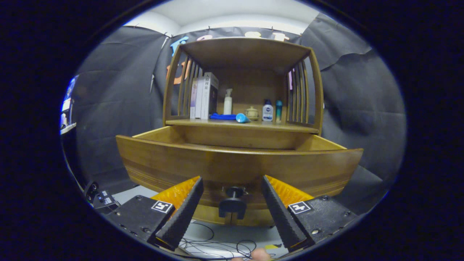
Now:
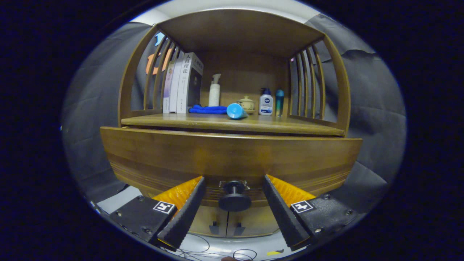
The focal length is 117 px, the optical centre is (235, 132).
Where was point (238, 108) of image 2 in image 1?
[243, 117]
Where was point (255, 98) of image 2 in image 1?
[259, 107]
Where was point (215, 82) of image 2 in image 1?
[228, 95]
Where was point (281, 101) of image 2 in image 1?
[280, 109]
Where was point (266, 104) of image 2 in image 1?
[268, 112]
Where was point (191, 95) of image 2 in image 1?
[211, 105]
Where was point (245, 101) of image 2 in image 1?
[250, 110]
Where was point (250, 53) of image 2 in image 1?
[255, 70]
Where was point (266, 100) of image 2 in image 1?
[268, 109]
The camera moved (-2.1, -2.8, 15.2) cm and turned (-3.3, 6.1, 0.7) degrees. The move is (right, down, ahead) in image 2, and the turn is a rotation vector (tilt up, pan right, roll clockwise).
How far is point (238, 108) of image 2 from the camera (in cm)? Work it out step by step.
Same point in image 1: (243, 117)
Lens distortion: small
Without the rotation = (243, 117) rotated by (3.3, -6.1, -0.7) degrees = (230, 110)
Disparity in x = 230 - 238 = -8 px, too small to triangulate
Depth by eye ~ 20.8 cm
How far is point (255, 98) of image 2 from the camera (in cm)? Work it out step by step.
Same point in image 1: (259, 107)
Lens distortion: too large to triangulate
Depth by eye ~ 49.5 cm
